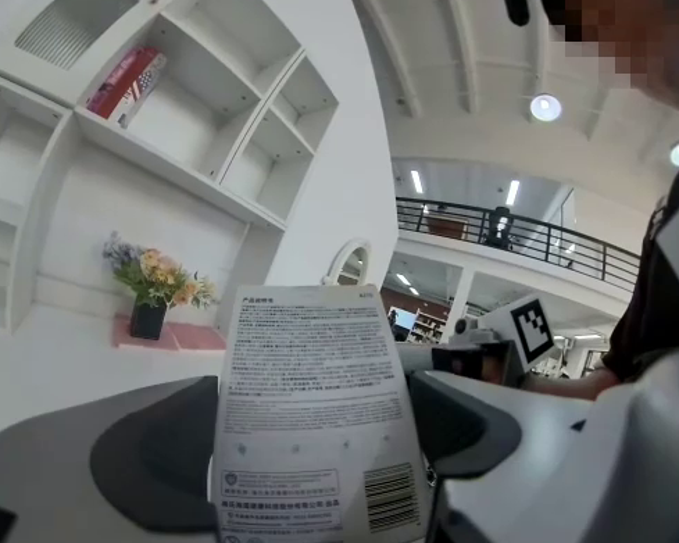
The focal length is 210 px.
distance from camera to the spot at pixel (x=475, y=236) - 4.07 m
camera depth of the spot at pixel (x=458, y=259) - 3.73 m
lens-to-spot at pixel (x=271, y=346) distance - 0.10 m
